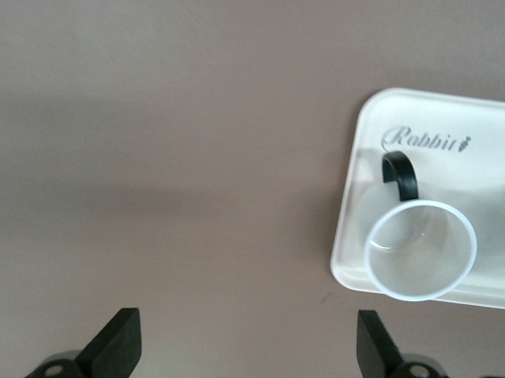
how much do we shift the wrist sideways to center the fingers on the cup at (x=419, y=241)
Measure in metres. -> 0.168 metres to the right
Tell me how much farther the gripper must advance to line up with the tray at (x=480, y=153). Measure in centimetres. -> approximately 21.2 centimetres
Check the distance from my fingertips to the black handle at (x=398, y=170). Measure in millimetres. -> approximately 201 millimetres
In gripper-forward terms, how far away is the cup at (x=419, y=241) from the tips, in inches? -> approximately 9.0 inches
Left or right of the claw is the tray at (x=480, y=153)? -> right
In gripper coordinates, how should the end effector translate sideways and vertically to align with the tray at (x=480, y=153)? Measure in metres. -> 0.221 metres to the right; 0.081 metres up
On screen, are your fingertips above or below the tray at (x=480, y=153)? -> below
